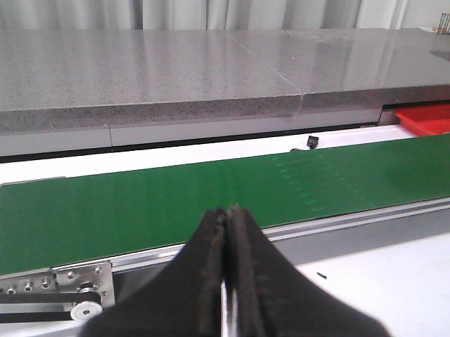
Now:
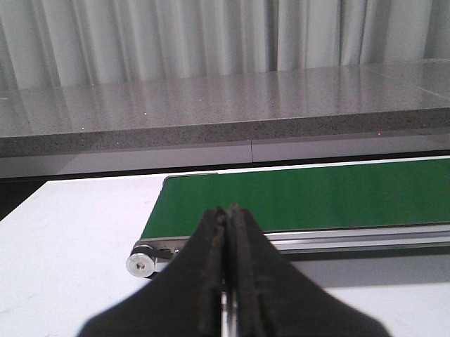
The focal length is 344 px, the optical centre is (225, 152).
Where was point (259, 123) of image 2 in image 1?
[116, 107]
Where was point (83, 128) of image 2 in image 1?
out of view
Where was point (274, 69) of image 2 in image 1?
[140, 28]
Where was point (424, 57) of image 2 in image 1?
[282, 26]
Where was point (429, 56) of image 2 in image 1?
[286, 25]
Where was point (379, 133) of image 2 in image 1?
[234, 118]
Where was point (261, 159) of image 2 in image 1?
[122, 142]
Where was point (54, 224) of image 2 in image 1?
out of view
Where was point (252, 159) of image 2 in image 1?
[111, 143]
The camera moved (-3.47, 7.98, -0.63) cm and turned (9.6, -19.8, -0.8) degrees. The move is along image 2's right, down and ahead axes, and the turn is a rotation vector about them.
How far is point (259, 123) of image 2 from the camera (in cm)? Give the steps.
Match in image 1: (116, 107)
Lens distortion: small
With the camera's turn undone = (116, 107) rotated by (-9.6, 19.8, 0.8) degrees = (239, 166)
Shift in y = 166 − 123 = 43 px
Pixels from centre = 166 − 152 = 14 px
Depth = (focal length × move down − pixels from centre × move ahead) / shift = (344 × 7.98 − 14 × (-0.63)) / 43 = (2745.12 − (-8.82)) / 43 = 2753.94 / 43 = 64.0 cm
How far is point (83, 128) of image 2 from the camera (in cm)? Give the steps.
Match in image 1: out of view, so can't triangulate
Depth by eye ≈ 68.6 cm
